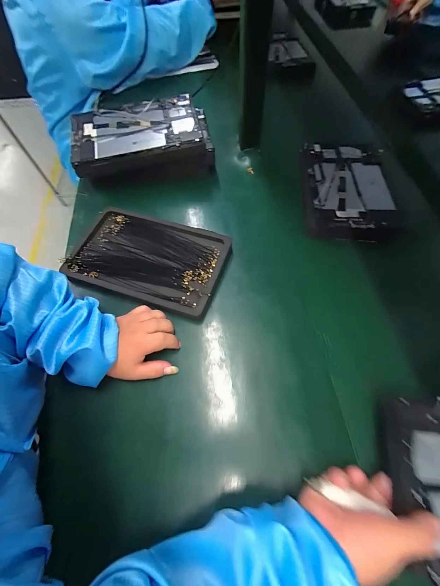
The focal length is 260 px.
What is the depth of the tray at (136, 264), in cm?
44.3
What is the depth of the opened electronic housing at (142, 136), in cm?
52.7
